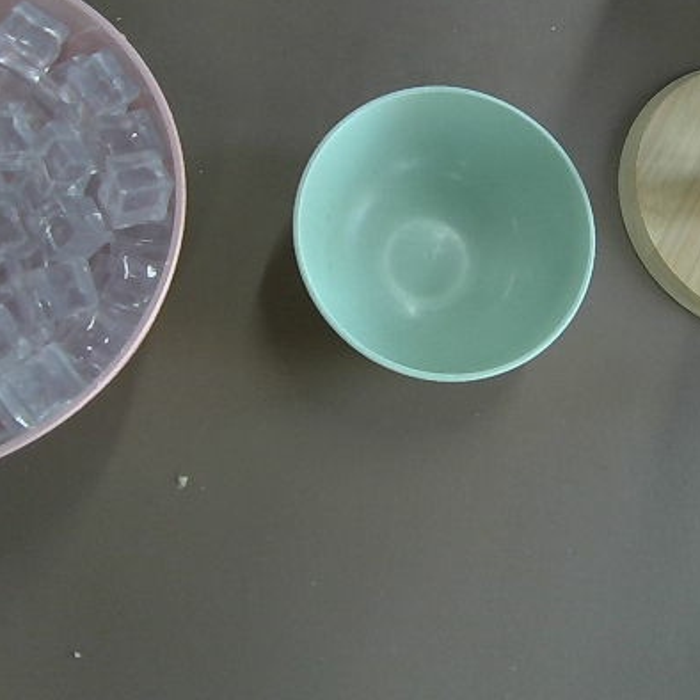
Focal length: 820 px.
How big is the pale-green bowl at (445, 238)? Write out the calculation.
Real size ≈ 13.3 cm
Edge pixels: (294, 233), (594, 233)
Size in the image = 594 - 294 = 300 px
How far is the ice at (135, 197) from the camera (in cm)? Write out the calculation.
Real size ≈ 2.8 cm
Edge pixels: (127, 154), (141, 223)
Size in the image = sqrt((141 - 127)^2 + (223 - 154)^2) = 70 px
Depth = focal length * real size / size in the image = 820 * 2.8 / 70 = 32.8 cm
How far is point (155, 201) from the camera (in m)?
0.318
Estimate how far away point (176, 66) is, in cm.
41.8
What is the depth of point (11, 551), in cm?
35.6
